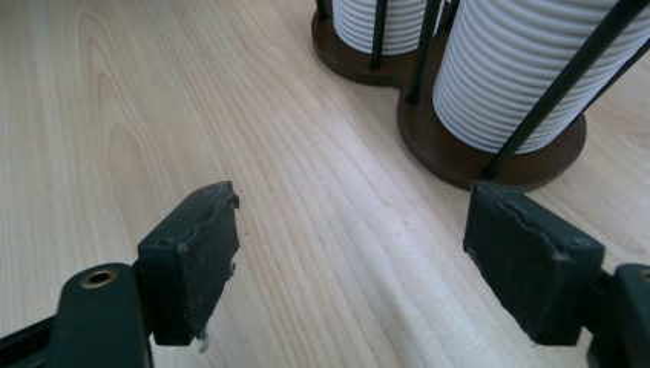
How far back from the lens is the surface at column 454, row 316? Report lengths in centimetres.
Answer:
15.9 centimeters.
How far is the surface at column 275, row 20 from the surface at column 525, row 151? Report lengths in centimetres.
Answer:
21.0 centimeters.
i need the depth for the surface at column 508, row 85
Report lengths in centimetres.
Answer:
14.6 centimeters.
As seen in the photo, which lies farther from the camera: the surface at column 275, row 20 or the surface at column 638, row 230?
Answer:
The surface at column 275, row 20.
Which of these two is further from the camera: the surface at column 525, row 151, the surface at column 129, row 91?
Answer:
The surface at column 129, row 91.
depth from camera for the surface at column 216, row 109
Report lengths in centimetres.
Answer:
23.1 centimeters.
